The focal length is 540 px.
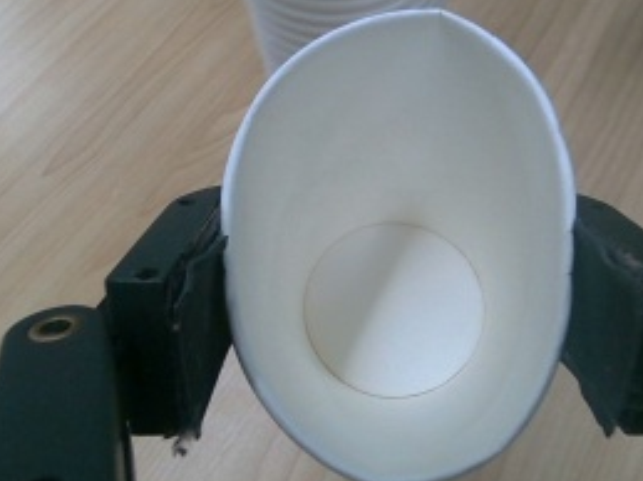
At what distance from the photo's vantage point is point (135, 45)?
289mm

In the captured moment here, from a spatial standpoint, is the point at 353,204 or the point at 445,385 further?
the point at 353,204

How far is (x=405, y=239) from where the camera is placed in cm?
15.0

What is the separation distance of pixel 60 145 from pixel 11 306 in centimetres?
8.1

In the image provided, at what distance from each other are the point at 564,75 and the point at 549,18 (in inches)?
1.46

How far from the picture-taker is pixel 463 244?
0.141 meters

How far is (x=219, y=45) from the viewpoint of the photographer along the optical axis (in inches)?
11.12

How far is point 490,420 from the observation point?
0.092 metres

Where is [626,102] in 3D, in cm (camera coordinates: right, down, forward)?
(14.2, -6.4, 24.1)

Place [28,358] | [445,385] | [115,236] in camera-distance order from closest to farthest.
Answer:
[28,358] < [445,385] < [115,236]

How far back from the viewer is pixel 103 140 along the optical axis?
10.45 inches

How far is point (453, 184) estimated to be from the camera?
13.2 cm

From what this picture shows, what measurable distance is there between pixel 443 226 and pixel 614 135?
14.0 cm

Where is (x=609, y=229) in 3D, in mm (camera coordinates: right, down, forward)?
(48, -2, 87)

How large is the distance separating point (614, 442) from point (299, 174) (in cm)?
15.2

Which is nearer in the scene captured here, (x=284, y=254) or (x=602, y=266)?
(x=602, y=266)

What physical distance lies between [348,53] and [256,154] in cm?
2.8

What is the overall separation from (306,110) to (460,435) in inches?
2.75

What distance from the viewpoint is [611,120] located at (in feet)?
0.780

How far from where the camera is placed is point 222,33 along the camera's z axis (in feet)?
0.937

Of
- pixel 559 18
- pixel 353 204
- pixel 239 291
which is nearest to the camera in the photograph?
pixel 239 291

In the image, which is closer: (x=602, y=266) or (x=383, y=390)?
(x=602, y=266)

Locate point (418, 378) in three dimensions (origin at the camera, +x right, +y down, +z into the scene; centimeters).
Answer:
(2.3, 3.3, 12.9)
